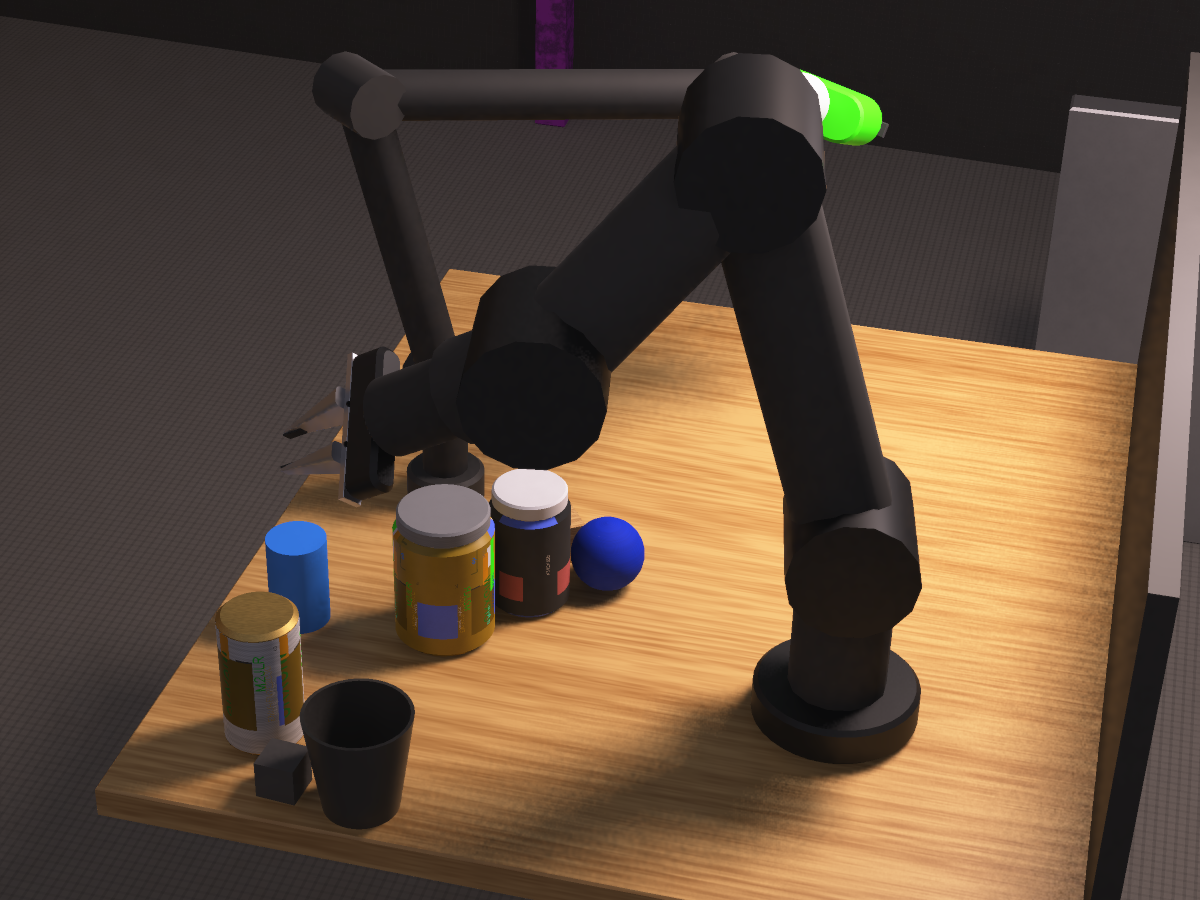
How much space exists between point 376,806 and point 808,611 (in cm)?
36.9

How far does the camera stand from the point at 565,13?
15.372 ft

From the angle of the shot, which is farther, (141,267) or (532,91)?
(141,267)

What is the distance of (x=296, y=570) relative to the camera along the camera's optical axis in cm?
192.5

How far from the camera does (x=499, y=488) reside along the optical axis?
6.395 ft

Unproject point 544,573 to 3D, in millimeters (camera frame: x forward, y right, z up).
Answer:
(1960, -48, -108)

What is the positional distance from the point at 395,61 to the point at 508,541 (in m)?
3.258

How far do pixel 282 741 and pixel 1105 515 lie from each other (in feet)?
2.753

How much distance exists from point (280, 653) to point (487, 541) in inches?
8.58

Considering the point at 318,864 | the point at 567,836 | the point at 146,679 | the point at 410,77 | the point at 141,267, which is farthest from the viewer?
the point at 141,267

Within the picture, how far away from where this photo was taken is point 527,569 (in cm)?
195.4

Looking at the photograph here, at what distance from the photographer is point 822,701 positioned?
6.005 ft

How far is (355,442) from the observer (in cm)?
170.9

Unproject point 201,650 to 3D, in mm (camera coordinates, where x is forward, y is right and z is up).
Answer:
(1938, -344, -173)

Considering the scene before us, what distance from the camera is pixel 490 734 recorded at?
1850 millimetres

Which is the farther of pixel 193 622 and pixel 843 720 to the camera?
pixel 193 622

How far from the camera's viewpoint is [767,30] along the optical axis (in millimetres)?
4725
